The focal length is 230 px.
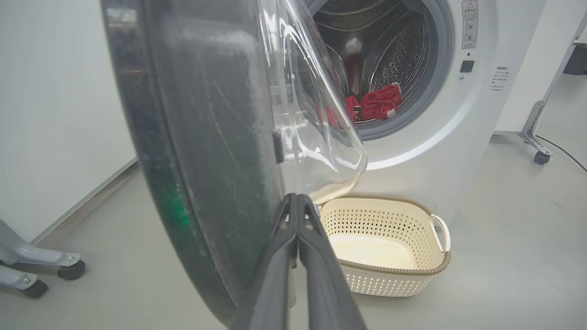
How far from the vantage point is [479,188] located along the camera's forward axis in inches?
29.89

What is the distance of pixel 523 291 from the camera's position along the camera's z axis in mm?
464

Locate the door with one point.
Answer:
(202, 138)

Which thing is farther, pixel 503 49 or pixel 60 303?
pixel 60 303

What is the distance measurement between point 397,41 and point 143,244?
940 millimetres

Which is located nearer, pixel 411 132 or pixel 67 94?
pixel 411 132

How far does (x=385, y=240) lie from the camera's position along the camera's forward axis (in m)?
0.59

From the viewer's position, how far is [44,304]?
50.9 centimetres

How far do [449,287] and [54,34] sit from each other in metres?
1.29

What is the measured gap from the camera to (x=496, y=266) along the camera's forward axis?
52.1 cm

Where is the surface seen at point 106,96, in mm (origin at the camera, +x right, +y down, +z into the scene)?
(-704, -261, 825)

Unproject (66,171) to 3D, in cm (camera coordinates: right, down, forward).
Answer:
(-73.2, 2.1, 70.0)

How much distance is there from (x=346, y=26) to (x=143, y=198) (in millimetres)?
916

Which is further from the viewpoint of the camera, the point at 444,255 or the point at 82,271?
the point at 82,271

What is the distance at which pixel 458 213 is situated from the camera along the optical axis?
0.67 meters

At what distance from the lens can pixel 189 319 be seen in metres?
0.47

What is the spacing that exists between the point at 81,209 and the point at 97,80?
0.47 metres

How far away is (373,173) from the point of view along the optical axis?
20.94 inches
